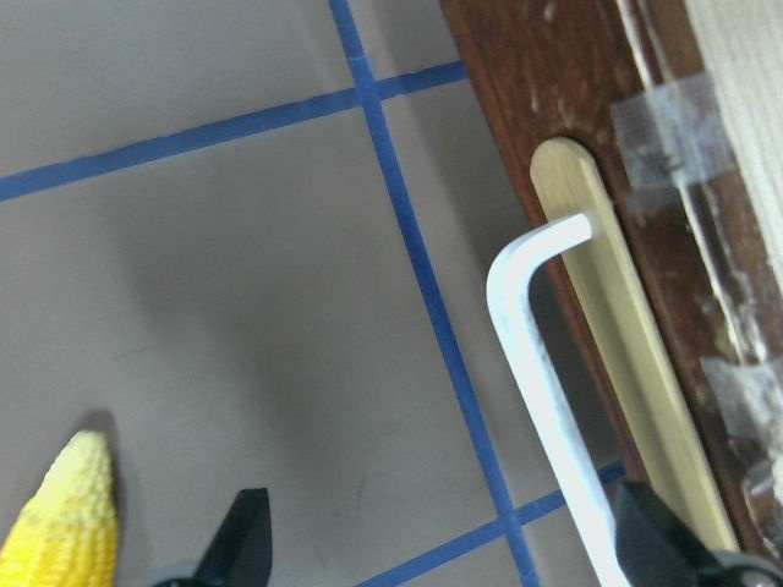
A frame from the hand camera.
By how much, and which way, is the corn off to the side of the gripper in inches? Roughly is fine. 6 in to the left
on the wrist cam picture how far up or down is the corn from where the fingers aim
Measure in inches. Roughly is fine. 2 in down
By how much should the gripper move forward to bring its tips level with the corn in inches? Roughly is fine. Around 2 in
